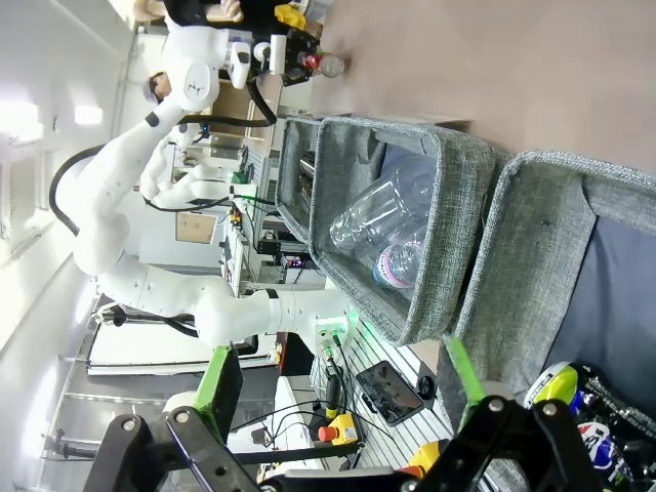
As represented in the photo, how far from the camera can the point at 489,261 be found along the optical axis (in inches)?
10.10

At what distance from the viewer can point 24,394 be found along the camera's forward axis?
2.067m

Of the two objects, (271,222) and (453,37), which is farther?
(271,222)

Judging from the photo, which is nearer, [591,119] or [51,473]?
[591,119]

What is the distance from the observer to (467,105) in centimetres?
39.1

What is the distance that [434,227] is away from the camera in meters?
0.312

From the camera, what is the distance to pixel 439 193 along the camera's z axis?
0.301 meters

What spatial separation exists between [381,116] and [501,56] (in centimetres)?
26.7

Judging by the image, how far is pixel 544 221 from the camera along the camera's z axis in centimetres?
26.4

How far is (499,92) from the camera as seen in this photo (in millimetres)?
343

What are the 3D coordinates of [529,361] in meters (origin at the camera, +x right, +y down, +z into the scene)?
(0.177, 0.096, 0.287)

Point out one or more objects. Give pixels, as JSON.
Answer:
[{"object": "dark can", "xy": [574, 405]}]

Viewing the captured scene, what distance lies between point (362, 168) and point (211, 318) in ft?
1.640

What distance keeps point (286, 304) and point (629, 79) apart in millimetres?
846

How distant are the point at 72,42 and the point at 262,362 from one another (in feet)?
11.408

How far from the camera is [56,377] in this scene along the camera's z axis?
109.19 inches

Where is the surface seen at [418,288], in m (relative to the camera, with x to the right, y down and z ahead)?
(0.083, 0.033, 0.337)

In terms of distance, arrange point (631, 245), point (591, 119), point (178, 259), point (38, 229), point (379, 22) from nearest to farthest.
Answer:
point (631, 245)
point (591, 119)
point (379, 22)
point (38, 229)
point (178, 259)
